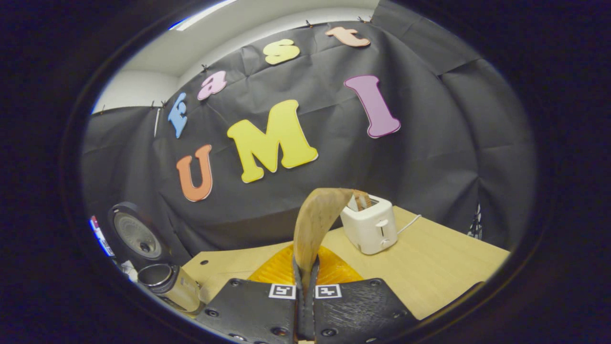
Operator: Find the real distance, not the image one, between the surface at <376, 259> and the handle at <383, 223>. No need to be exact.
Robot: Approximately 131 mm.
Operator: I want to know how far the surface at <356, 76> is from the camera. No need to be exact.
Robot: Looks like 477 mm.
Operator: Give the depth of the handle at <383, 223> relative to the camera. No need to be exact.
Robot: The handle at <383, 223> sits about 373 mm away.
Operator: I'm wondering how far the surface at <220, 117> is from the surface at <391, 270>. No need to be exact.
Robot: The distance is about 991 mm.
Operator: Camera-to-surface at <391, 270> range? No need to be exact.
Robot: Its depth is about 305 mm.
